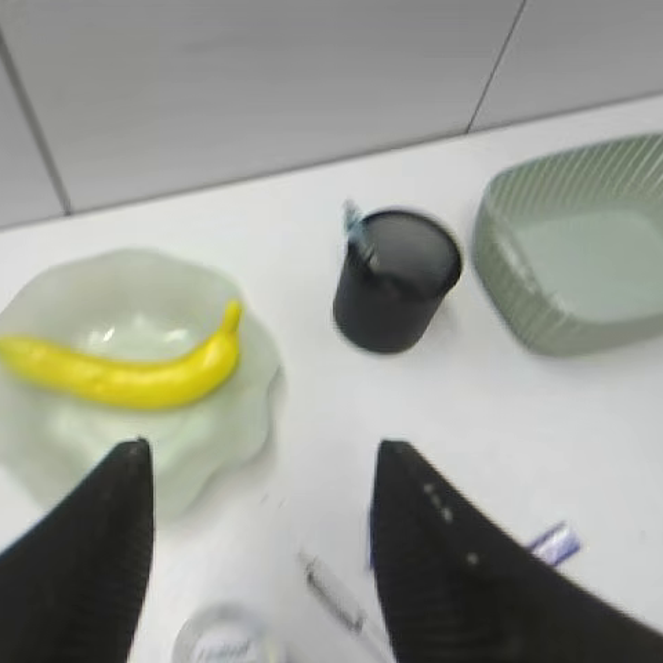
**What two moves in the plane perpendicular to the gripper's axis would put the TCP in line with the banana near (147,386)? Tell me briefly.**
Shift 78mm to the left and 157mm down.

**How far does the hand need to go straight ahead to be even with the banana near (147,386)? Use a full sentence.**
Measured along the approach axis, the fingertips are short of the banana near (147,386) by 342mm.

